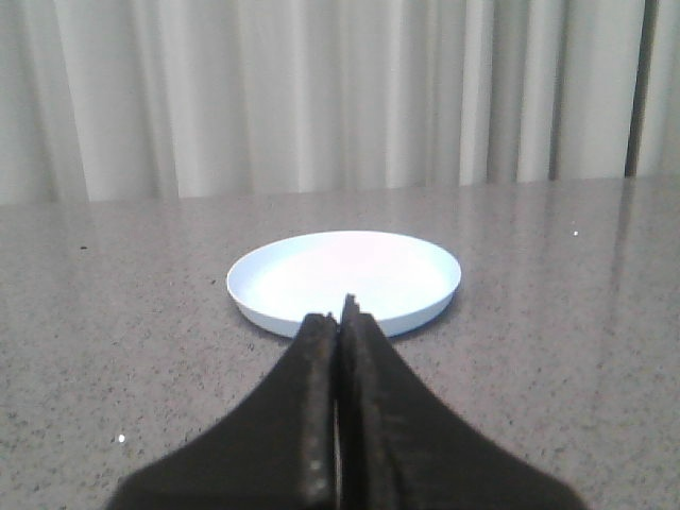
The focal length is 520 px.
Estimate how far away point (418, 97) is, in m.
0.73
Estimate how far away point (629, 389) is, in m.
0.29
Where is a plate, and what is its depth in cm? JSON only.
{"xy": [402, 278], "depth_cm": 44.3}
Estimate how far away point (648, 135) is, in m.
0.76
